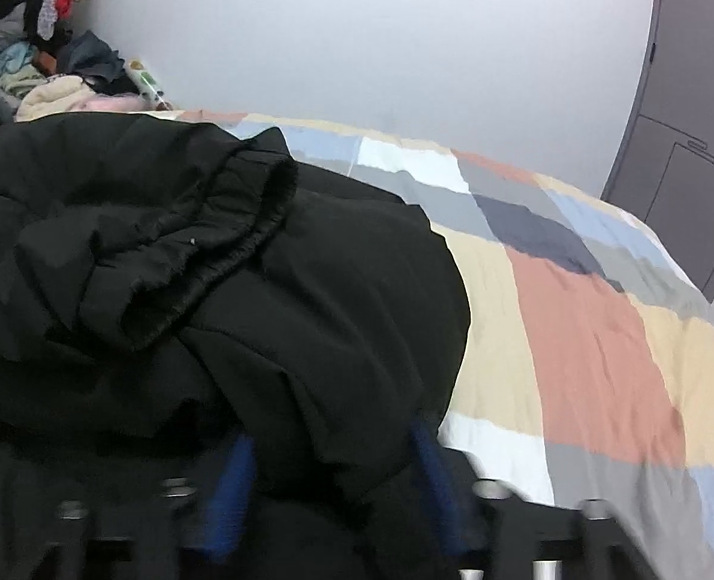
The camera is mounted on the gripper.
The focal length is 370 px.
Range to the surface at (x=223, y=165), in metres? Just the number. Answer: 0.128
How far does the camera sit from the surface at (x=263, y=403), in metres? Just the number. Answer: 0.103
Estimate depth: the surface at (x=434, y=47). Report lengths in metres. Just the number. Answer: 1.327
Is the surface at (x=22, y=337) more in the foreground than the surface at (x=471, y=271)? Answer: Yes
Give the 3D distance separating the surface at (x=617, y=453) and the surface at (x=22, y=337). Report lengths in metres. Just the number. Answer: 0.329
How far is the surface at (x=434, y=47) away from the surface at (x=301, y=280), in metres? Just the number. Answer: 1.647
